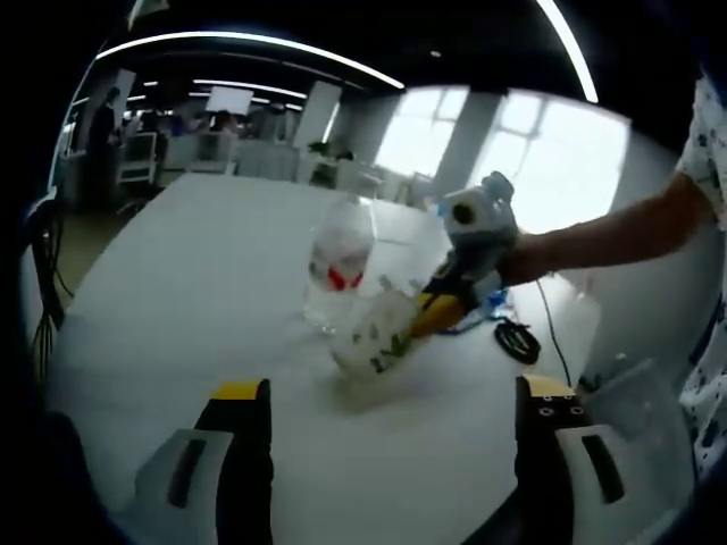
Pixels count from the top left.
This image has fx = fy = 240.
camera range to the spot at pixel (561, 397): 0.07m
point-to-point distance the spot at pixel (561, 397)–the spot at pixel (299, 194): 0.91m
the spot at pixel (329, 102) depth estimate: 4.39m
